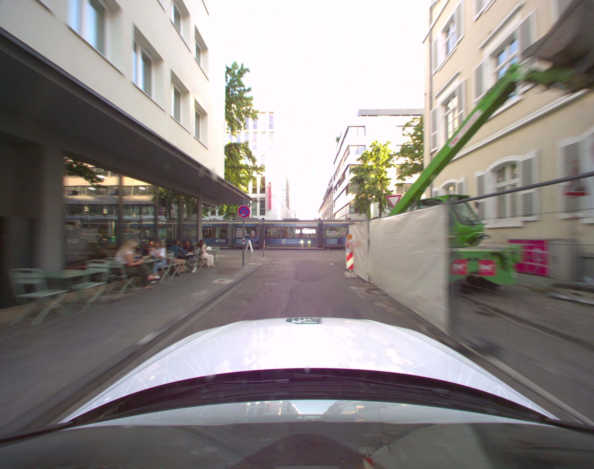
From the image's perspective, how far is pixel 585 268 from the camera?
528cm

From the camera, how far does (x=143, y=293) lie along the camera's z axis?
5671 millimetres

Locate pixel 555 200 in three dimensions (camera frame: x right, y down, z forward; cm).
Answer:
(677, -87, 593)

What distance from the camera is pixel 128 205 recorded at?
1438 inches

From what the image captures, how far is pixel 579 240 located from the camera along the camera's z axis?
17.9ft

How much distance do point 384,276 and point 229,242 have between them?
72.4 ft

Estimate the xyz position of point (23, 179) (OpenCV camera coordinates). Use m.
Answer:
(-5.30, -1.01, 4.24)

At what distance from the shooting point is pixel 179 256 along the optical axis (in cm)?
774

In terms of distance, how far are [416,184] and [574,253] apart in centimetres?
415

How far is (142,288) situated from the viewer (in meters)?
5.85

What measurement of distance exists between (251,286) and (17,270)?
471cm

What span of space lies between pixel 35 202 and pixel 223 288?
4142 mm

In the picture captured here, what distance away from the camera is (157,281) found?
581 centimetres

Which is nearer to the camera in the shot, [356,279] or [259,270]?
[356,279]

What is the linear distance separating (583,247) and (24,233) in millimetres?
11915

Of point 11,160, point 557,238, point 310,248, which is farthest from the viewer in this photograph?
point 310,248

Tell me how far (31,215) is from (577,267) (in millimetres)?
11974

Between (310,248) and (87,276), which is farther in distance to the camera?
(310,248)

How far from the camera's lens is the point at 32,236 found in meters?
4.09

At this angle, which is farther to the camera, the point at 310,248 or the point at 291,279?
the point at 310,248

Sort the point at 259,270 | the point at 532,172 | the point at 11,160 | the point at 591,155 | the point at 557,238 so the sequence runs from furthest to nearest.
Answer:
the point at 259,270 → the point at 532,172 → the point at 557,238 → the point at 591,155 → the point at 11,160

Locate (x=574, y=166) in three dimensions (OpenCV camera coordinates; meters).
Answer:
(6.41, -1.55, 5.22)

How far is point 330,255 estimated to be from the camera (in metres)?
17.3
